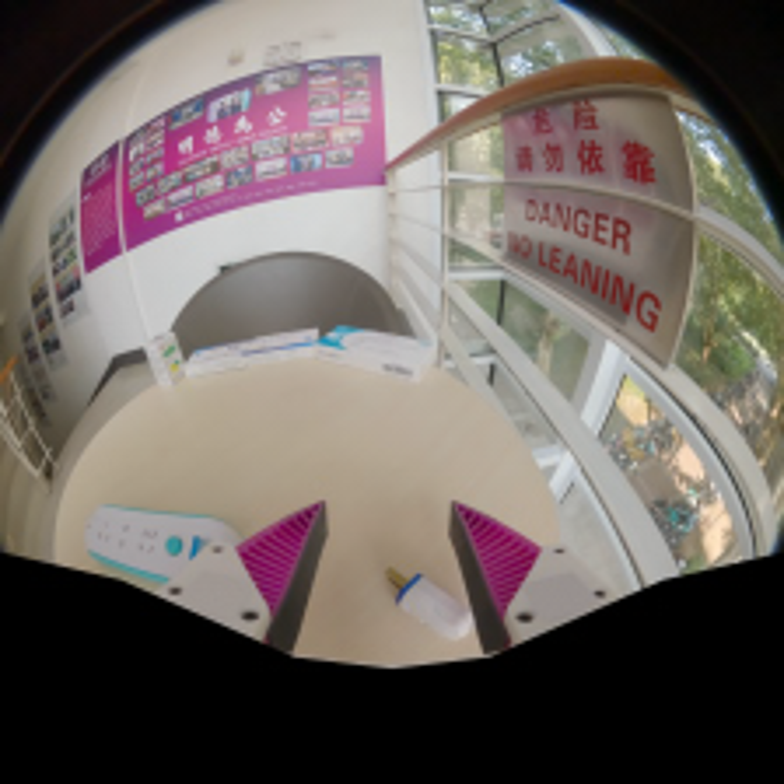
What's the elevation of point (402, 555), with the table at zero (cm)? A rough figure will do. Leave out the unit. 0
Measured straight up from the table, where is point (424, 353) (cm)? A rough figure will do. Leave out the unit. 2
